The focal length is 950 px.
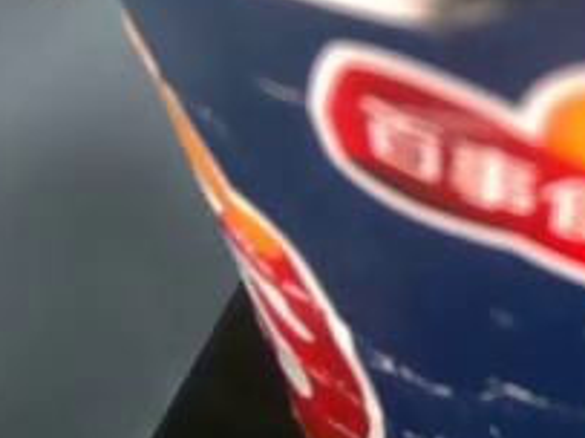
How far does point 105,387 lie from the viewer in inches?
11.10

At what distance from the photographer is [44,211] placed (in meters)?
0.315

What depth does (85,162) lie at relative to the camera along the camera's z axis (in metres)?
0.326

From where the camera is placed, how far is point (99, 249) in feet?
1.008

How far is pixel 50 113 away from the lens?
337 millimetres

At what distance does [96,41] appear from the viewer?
35.6cm

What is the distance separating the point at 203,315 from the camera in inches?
11.56

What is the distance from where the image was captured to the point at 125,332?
11.47 inches

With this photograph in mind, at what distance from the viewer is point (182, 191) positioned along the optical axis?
1.051 ft
